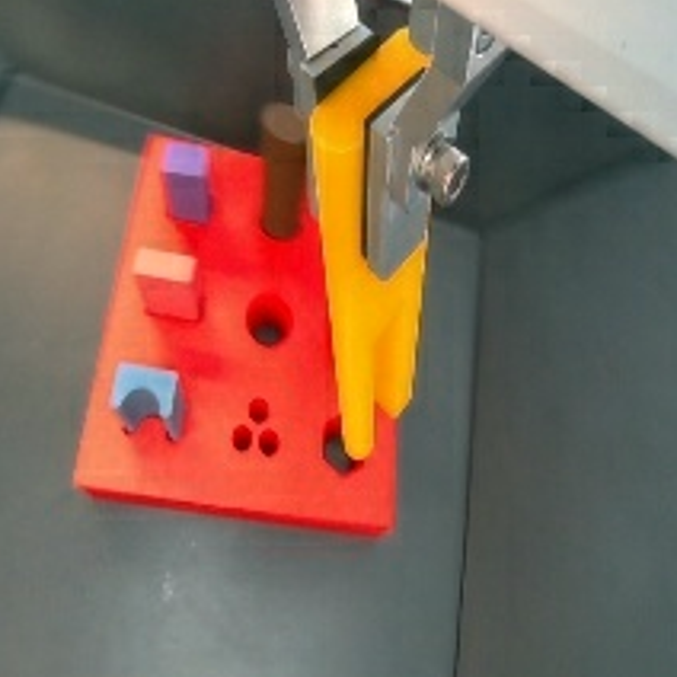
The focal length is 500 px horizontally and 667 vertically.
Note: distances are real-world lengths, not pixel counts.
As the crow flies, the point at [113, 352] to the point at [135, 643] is 6.3 in.
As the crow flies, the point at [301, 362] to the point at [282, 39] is 8.4 in.
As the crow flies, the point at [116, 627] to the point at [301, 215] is 10.8 in.
